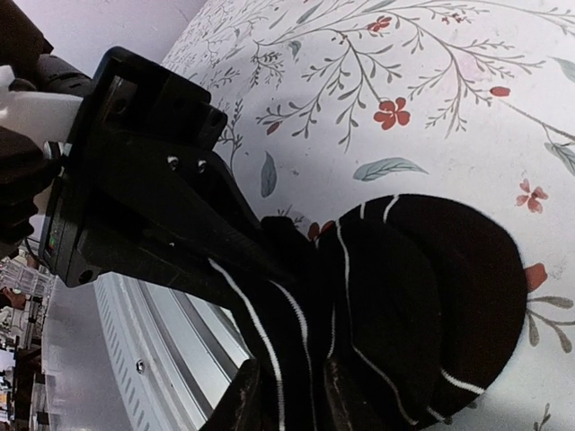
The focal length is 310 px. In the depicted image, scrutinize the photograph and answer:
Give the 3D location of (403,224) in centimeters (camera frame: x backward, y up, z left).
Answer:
(-10.1, -0.4, -4.0)

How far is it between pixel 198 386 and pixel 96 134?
5.18 inches

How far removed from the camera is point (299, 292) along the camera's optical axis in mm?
103

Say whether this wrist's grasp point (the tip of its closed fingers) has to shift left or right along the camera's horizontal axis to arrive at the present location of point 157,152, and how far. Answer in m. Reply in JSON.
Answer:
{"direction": "left", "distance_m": 0.044}

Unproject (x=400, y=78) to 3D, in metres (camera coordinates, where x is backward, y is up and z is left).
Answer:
(-0.127, 0.063, -0.052)

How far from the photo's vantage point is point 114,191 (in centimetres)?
9.2

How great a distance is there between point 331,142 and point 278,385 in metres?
0.11

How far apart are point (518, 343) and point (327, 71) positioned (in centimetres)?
16.2

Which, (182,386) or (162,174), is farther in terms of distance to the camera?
(182,386)

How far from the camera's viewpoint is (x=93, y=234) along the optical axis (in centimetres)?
9.4

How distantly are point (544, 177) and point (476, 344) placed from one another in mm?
56

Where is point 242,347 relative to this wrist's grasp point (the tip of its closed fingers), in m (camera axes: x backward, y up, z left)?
(-0.037, -0.009, 0.023)

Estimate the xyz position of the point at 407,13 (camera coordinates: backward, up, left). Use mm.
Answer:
(-139, 113, -67)

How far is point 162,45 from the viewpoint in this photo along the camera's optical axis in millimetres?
614

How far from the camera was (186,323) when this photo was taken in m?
0.17

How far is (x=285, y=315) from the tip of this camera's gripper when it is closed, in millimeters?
20

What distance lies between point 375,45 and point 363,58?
0.43 inches

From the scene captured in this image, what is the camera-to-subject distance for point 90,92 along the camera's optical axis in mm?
92

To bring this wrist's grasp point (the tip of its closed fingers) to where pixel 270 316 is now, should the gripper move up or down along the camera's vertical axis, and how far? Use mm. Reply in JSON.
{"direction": "up", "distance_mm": 20}

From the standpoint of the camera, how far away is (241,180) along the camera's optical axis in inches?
7.08

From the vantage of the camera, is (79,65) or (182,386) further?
(79,65)

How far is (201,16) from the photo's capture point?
0.53 meters

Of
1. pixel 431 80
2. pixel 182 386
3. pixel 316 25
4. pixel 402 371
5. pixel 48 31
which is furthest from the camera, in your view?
pixel 48 31

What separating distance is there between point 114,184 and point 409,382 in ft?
0.37

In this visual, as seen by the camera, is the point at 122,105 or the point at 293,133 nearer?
the point at 122,105

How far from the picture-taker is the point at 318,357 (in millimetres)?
89

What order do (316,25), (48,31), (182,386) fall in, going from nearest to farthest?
(182,386), (316,25), (48,31)
